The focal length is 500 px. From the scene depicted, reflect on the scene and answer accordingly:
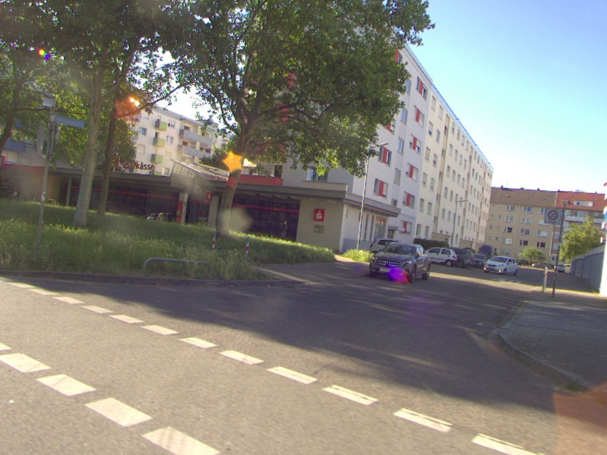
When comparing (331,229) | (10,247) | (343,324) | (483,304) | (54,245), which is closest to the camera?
(343,324)

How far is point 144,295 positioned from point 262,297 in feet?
8.86

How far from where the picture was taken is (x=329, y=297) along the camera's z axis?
12674 millimetres

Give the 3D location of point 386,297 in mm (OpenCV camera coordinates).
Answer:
(2348, 1893, 14096)

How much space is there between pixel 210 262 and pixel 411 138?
40.3 meters

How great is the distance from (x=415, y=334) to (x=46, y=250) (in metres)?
7.71

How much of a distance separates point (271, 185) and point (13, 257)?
29.2 metres

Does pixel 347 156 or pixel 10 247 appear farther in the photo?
pixel 347 156

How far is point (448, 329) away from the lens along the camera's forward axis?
32.8 ft

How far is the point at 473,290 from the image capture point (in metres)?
20.2

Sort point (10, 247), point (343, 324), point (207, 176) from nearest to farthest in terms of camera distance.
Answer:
point (343, 324) → point (10, 247) → point (207, 176)

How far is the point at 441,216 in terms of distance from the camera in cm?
6505

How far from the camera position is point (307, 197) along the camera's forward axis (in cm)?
3451

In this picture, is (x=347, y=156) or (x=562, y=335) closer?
(x=562, y=335)

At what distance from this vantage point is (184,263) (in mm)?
12167

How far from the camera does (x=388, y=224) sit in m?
45.5

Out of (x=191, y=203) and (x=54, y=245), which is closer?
(x=54, y=245)

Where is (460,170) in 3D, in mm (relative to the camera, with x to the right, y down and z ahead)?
(22950, -8050, 73401)

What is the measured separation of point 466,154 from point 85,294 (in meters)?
74.4

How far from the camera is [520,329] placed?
10.9 metres

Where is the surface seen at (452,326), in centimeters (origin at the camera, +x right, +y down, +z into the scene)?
(315, 200, 1057)

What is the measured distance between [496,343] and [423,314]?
8.36 ft

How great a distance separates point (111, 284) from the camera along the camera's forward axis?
9837 millimetres
